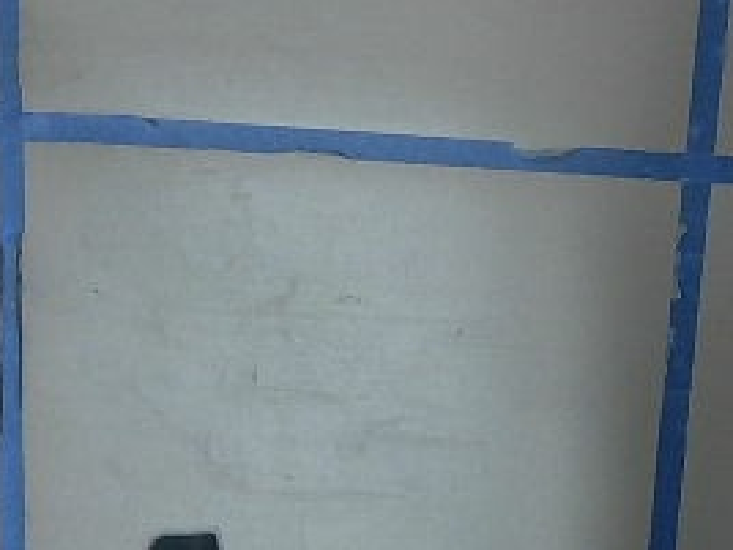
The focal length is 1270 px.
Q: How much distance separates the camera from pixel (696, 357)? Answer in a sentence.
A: Looking through the camera, pixel (696, 357) is about 0.433 m away.
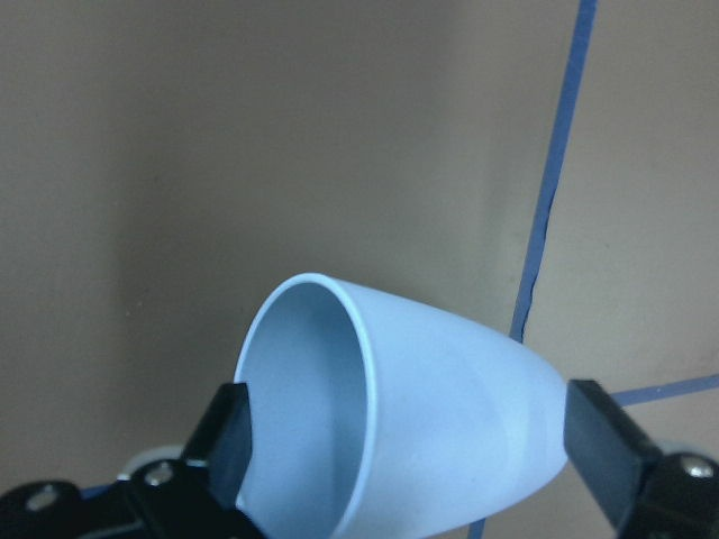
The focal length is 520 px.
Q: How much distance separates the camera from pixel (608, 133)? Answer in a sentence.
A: Looking through the camera, pixel (608, 133) is about 0.246 m away.
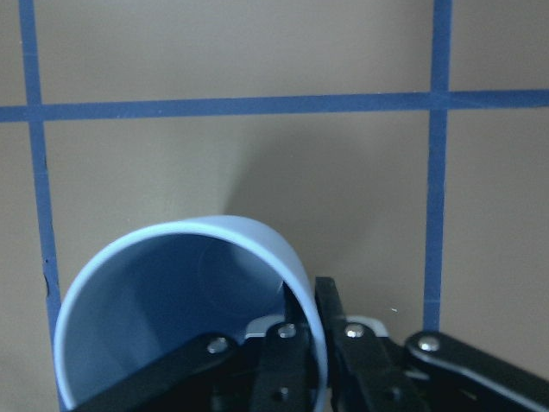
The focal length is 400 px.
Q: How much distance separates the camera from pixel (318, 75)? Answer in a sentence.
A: Looking through the camera, pixel (318, 75) is about 0.222 m away.
